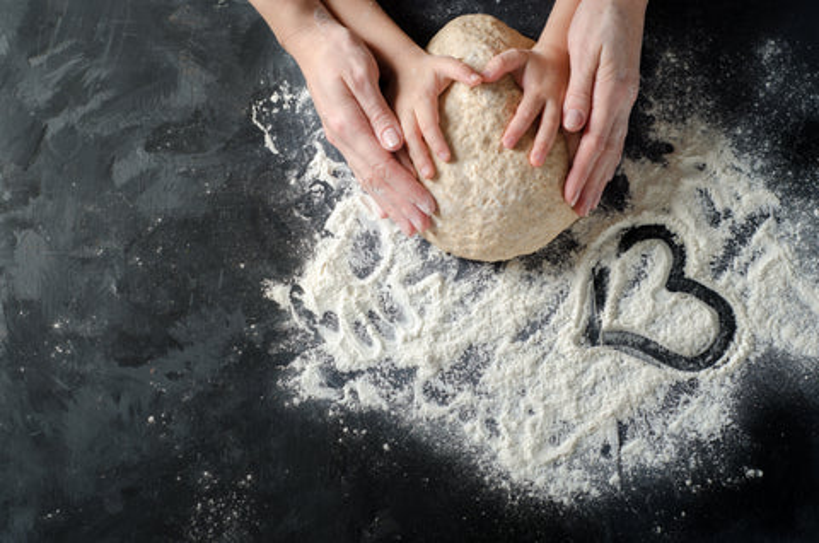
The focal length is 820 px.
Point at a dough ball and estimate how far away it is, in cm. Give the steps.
Location: (482, 163)
Edge pixels: (470, 16), (507, 258)
Apparent span = sqrt((507 - 470)**2 + (258 - 16)**2) = 245 px
Actual span ~ 19.5 cm
Depth = focal length * actual span / apparent span = 820 * 19.5 / 245 = 65.3 cm
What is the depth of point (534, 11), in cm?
75.9
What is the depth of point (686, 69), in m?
0.739
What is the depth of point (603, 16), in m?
0.668
